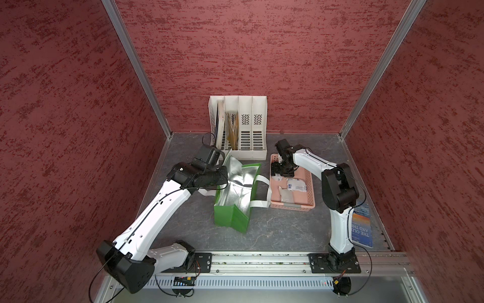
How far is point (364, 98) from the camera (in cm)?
103.0
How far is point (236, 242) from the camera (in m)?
0.81
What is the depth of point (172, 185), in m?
0.47
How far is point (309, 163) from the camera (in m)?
0.65
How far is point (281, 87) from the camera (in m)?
1.00
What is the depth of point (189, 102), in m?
1.09
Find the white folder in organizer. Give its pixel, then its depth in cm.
(220, 127), 100.0 cm
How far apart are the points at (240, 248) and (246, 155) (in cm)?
47.9
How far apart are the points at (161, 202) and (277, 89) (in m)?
0.83
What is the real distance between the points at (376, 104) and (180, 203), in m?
1.05
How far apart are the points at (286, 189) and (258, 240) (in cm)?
28.4
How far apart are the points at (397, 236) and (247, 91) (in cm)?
100.7
